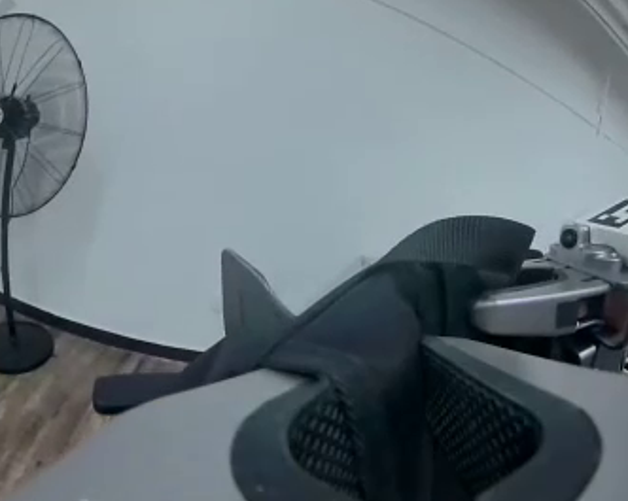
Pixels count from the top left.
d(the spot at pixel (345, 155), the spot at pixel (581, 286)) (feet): 4.5
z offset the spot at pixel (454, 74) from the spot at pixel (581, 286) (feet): 3.8
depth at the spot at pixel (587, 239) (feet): 0.6
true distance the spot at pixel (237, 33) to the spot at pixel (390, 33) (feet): 2.6
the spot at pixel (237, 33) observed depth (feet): 3.8
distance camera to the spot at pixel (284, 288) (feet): 5.1
